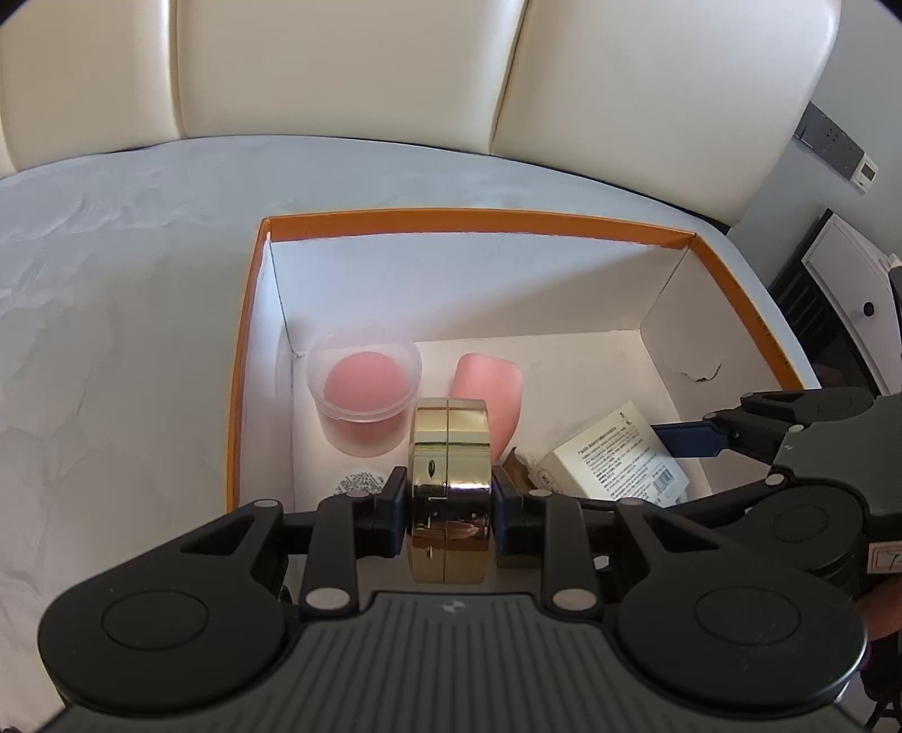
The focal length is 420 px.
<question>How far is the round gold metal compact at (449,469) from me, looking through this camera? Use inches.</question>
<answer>4.8</answer>
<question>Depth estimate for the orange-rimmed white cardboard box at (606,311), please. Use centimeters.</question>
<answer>31.2</answer>
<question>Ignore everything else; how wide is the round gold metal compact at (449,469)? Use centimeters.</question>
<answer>2.3</answer>
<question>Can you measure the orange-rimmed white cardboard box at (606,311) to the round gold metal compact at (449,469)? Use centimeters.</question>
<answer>23.9</answer>
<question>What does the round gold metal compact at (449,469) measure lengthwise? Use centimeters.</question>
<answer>6.2</answer>
